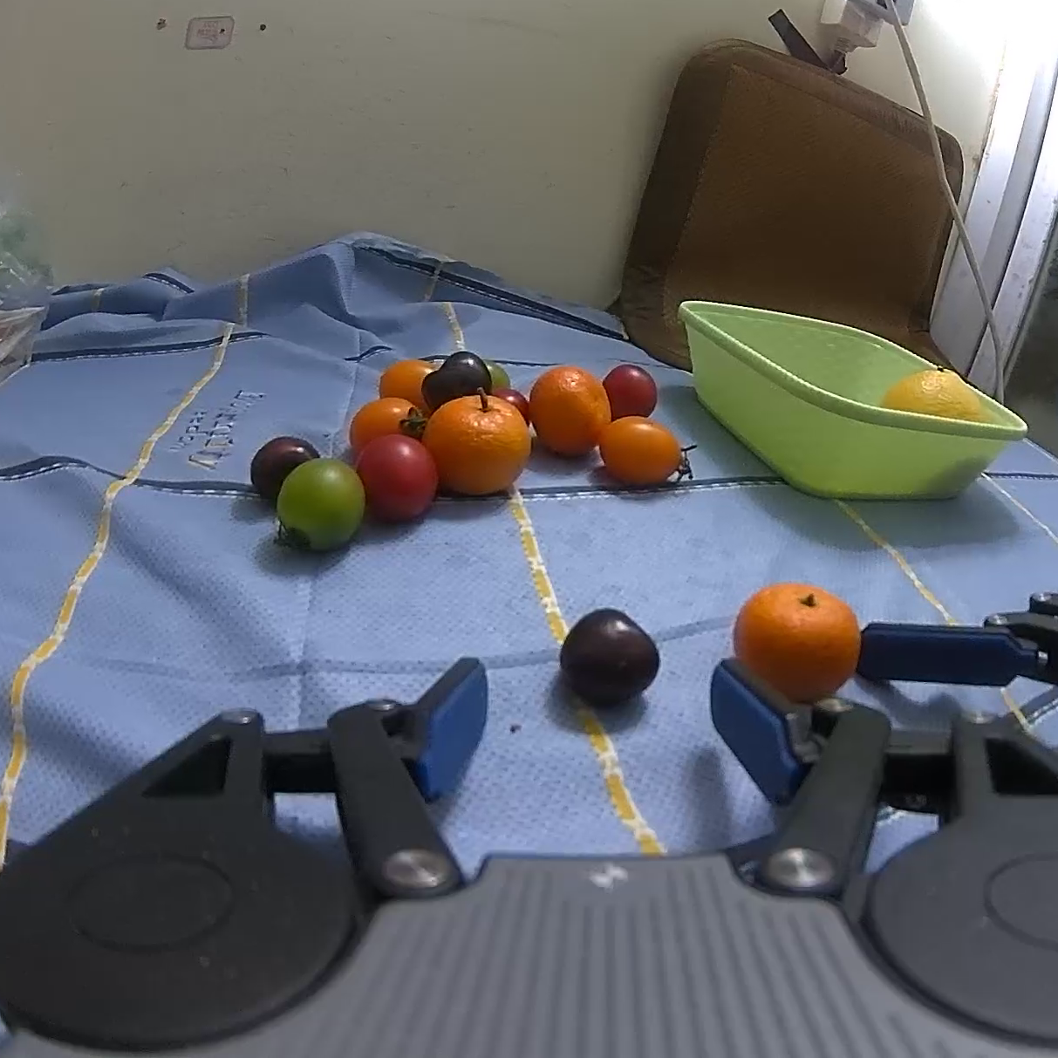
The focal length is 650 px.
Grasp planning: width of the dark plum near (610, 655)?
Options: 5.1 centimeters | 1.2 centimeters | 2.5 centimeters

2.5 centimeters

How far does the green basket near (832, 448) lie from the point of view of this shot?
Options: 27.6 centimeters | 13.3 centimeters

27.6 centimeters

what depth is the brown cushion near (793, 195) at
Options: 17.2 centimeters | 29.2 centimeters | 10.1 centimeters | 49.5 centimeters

49.5 centimeters

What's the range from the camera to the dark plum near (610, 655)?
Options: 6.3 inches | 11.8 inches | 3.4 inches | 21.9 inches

6.3 inches

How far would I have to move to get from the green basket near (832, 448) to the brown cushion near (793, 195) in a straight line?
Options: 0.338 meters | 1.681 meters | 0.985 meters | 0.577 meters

0.338 meters

